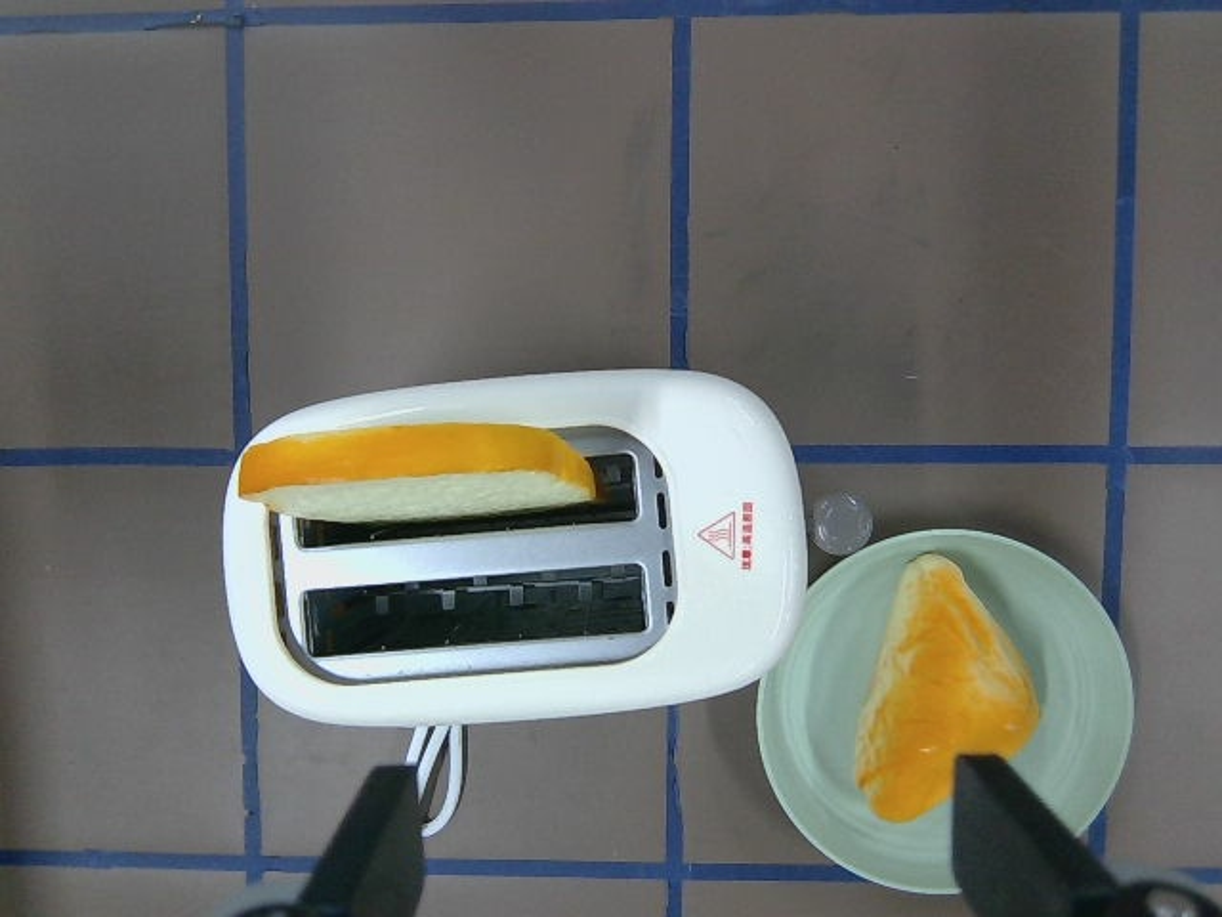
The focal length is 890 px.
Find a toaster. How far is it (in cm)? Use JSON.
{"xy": [652, 593], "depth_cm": 33.4}
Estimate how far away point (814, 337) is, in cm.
48.5
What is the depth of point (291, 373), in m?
0.496
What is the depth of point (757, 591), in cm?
32.7
